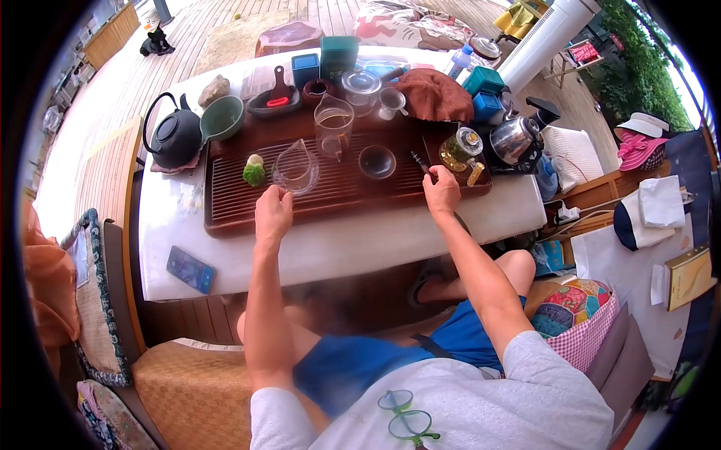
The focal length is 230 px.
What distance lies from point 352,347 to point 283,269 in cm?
23.5

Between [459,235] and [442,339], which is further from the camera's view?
[442,339]

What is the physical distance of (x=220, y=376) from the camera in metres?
0.45

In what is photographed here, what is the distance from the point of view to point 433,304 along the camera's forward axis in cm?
92.2

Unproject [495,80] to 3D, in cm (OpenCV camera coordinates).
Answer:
(37.7, -45.8, 56.2)

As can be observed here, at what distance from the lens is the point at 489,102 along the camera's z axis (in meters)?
0.60

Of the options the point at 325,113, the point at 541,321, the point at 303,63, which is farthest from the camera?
the point at 541,321

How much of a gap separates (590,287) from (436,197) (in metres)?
0.65

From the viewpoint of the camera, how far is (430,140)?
23.81 inches

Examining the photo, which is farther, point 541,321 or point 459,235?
point 541,321

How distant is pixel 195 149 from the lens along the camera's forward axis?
46.1cm

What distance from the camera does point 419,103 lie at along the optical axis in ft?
1.71

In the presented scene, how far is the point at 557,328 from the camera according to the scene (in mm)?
472

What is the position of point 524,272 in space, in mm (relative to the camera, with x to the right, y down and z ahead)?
(384, 126, 506)

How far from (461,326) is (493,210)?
1.157ft

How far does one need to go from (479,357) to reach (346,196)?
20.11 inches

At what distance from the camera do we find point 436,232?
566 mm

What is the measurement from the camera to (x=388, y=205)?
1.813 ft

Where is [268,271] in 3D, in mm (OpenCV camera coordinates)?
(-165, 72, 317)

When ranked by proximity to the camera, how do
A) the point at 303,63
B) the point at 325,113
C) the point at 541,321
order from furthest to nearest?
1. the point at 541,321
2. the point at 303,63
3. the point at 325,113

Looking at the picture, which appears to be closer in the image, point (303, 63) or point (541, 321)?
point (303, 63)

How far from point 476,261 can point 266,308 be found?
1.201ft

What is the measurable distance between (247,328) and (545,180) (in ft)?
3.68
